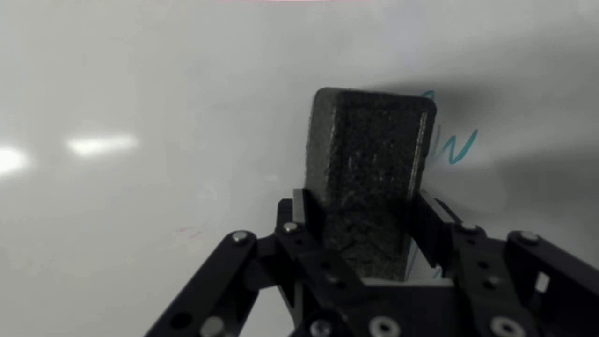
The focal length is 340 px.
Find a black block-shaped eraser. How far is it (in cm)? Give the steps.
Pixel: (374, 154)
Endpoints: (305, 171), (417, 191)
Size in pixels = sqrt((417 - 305)^2 + (191 - 171)^2) = 114 px
Real size ≈ 5.2 cm
Distance from the camera = focal length * real size / size in pixels = 340 * 5.2 / 114 = 15.5 cm
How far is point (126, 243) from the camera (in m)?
0.183
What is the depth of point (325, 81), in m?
0.197
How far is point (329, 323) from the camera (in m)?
0.085
